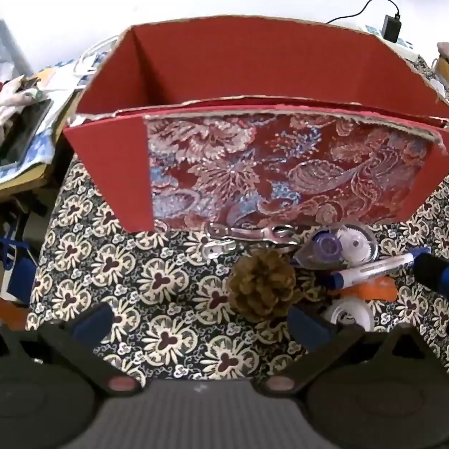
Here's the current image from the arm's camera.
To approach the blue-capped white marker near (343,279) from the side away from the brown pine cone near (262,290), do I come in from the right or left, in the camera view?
right
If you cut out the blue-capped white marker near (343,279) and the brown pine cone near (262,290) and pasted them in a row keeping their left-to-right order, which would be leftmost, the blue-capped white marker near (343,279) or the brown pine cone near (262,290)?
the brown pine cone
